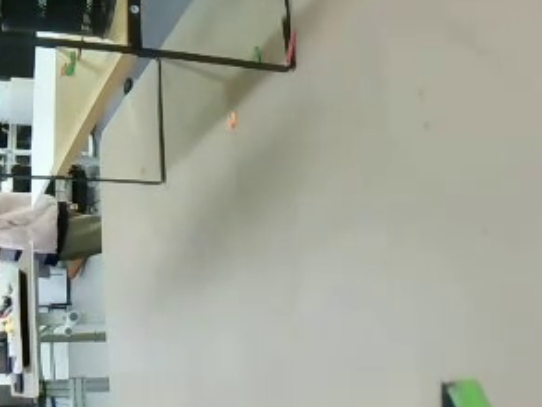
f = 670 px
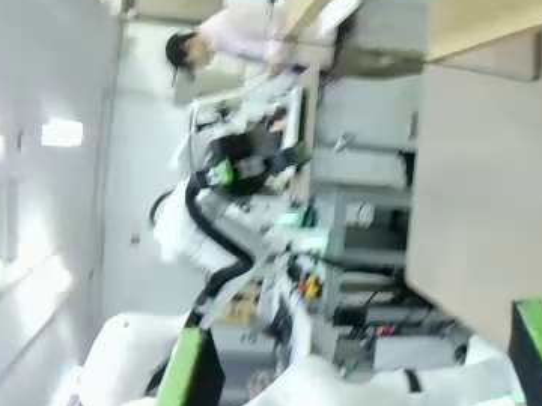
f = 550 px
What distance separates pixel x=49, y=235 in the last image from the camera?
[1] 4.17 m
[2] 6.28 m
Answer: 1
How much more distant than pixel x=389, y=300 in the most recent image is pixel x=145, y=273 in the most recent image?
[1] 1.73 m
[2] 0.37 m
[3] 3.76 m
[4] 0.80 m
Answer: 3
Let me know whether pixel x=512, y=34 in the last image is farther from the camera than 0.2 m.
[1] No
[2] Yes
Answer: 2
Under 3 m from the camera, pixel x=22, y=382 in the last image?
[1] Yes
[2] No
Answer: 2
